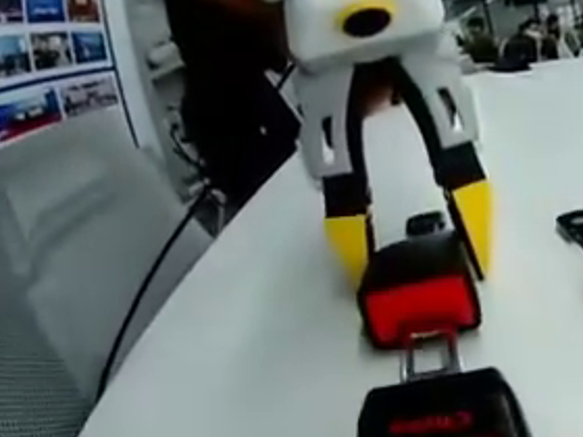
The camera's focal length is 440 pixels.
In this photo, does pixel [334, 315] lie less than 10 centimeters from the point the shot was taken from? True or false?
False

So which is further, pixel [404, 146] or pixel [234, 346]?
Pixel [404, 146]

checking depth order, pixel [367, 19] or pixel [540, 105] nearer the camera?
Pixel [367, 19]

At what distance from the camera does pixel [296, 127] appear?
111.4 centimeters

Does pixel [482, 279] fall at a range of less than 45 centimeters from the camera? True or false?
True

